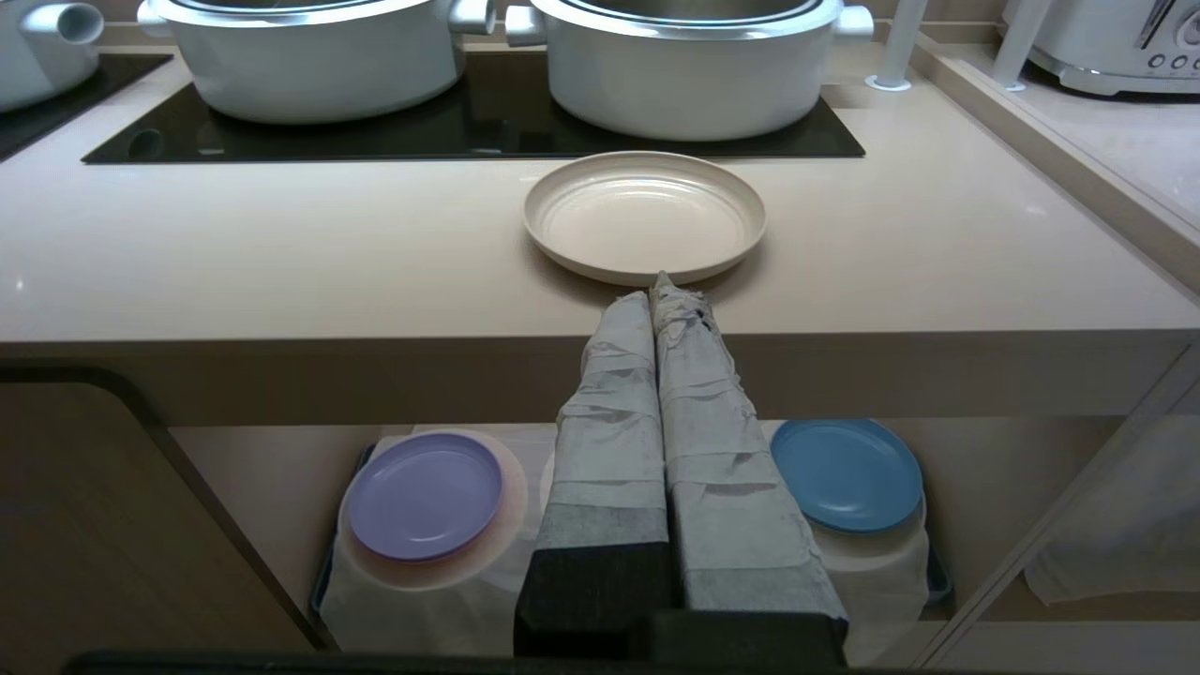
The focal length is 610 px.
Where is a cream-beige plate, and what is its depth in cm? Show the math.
Pixel: (635, 214)
Edge pixels: (525, 218), (765, 218)
Size in the image = 765 - 525 = 240 px
Real size ≈ 19.5 cm
Depth = focal length * real size / size in the image = 610 * 19.5 / 240 = 49.6 cm
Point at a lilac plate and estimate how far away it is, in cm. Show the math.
Pixel: (431, 486)
Edge pixels: (348, 507), (503, 487)
Size in the image = sqrt((503 - 348)^2 + (507 - 487)^2) = 156 px
Real size ≈ 19.1 cm
Depth = focal length * real size / size in the image = 610 * 19.1 / 156 = 74.7 cm
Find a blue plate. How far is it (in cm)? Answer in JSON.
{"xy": [847, 462], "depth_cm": 80.7}
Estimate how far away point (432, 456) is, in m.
0.822
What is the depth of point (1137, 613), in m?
0.761
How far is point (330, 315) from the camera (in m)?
0.424
